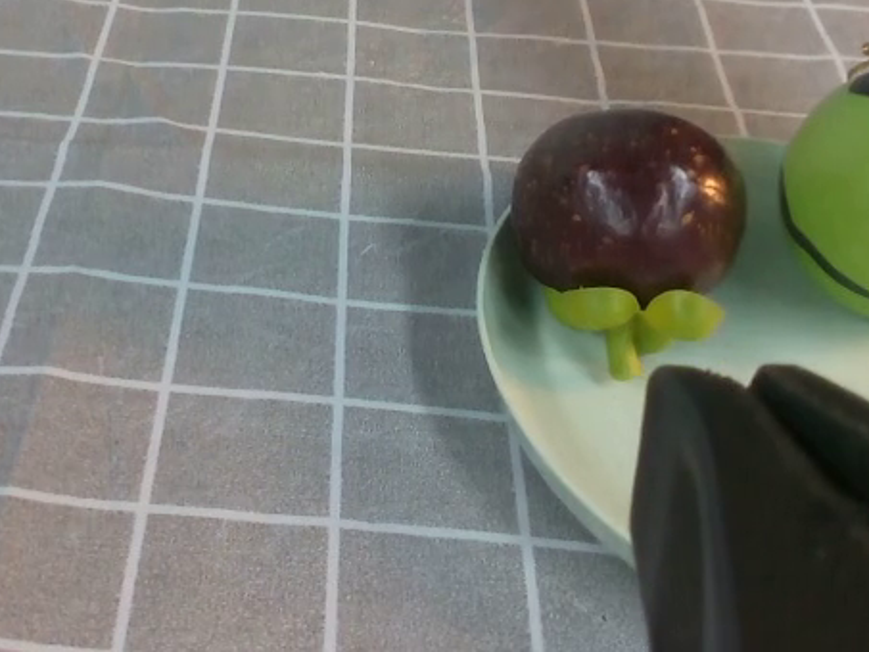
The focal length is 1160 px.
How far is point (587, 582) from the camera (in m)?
0.284
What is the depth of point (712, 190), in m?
0.313
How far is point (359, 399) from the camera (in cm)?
32.1
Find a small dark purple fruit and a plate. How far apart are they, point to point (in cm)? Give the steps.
Small dark purple fruit: at (630, 196), depth: about 31.0 cm
Plate: at (578, 417), depth: about 31.8 cm
Offset across the image: about 6.1 cm
Depth offset = 31.8 - 31.0 = 0.8 cm
Distance = sqrt(offset across the image^2 + depth offset^2) = sqrt(6.1^2 + 0.8^2) = 6.2 cm
